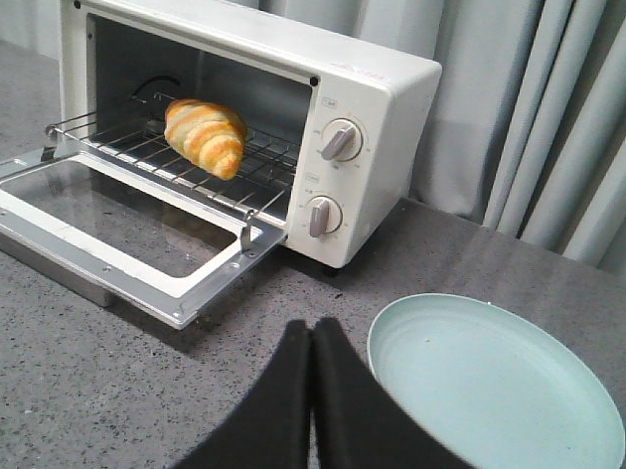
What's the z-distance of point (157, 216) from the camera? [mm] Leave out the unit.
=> 536
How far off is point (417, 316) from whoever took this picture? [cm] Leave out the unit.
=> 45.7
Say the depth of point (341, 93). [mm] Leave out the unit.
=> 401
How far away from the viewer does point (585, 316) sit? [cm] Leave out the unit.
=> 53.8
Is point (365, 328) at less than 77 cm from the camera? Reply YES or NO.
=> YES.
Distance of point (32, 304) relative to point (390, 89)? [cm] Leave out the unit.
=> 33.2
